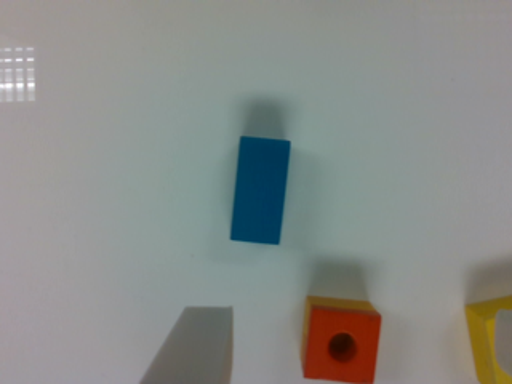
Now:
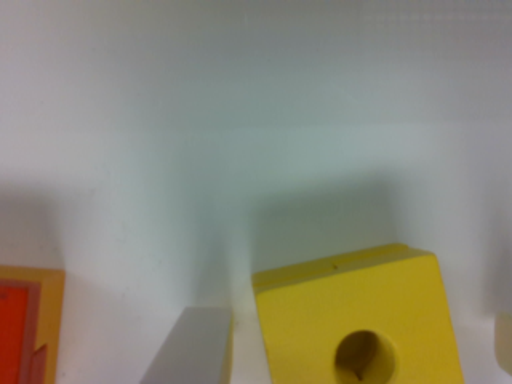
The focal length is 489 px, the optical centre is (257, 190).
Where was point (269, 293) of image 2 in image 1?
[492, 320]
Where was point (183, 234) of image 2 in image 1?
[429, 285]
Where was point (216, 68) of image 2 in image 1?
[447, 198]
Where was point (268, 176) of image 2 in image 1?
[474, 255]
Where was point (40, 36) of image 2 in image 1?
[357, 184]
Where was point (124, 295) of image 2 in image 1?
[399, 315]
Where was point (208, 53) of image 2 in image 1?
[443, 191]
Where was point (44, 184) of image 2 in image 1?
[359, 259]
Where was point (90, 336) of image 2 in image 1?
[382, 335]
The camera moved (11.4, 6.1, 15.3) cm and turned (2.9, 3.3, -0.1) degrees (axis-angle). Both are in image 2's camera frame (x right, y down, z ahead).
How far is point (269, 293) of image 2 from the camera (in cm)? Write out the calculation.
Match in image 1: (492, 320)
Lens distortion: small
Without the rotation = (492, 320) rotated by (-2.9, -3.3, 0.1) degrees = (461, 344)
Shift in x = 461 - 269 = 192 px
Pixels from centre = 461 - 257 = 204 px
Depth = (focal length · move right - pixels from centre · move ahead) / shift = (489 · 11.4 - 204 · 15.3) / 192 = (5574.6 - 3121.2) / 192 = 2453.4 / 192 = 12.8 cm
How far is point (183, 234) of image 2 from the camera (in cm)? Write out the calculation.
Match in image 1: (429, 285)
Lens distortion: small
Without the rotation = (429, 285) rotated by (-2.9, -3.3, 0.1) degrees = (399, 309)
Shift in x = 399 - 183 = 216 px
Pixels from centre = 399 - 257 = 142 px
Depth = (focal length · move right - pixels from centre · move ahead) / shift = (489 · 11.4 - 142 · 15.3) / 216 = (5574.6 - 2172.6) / 216 = 3402 / 216 = 15.8 cm
